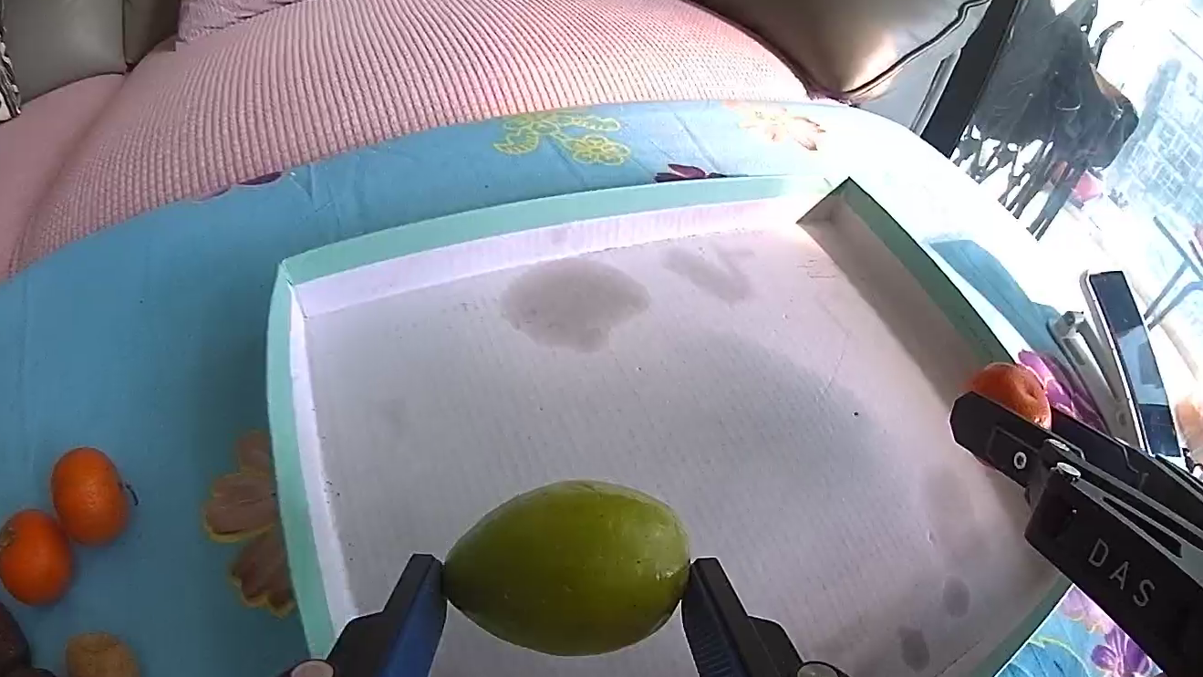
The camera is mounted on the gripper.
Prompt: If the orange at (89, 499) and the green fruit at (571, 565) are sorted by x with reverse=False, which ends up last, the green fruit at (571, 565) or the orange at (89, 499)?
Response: the green fruit

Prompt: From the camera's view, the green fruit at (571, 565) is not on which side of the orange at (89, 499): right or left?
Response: left

